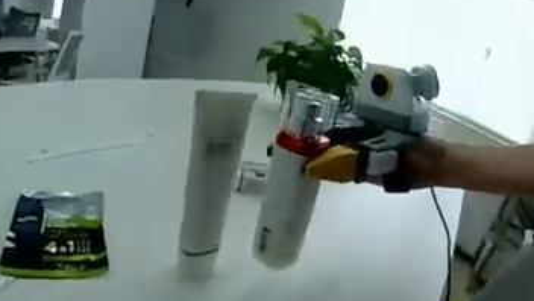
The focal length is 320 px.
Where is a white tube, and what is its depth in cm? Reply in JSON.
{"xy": [220, 126], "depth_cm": 25.4}
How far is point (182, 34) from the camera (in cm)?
341.4
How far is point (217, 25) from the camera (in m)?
3.082
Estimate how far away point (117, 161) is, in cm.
51.5
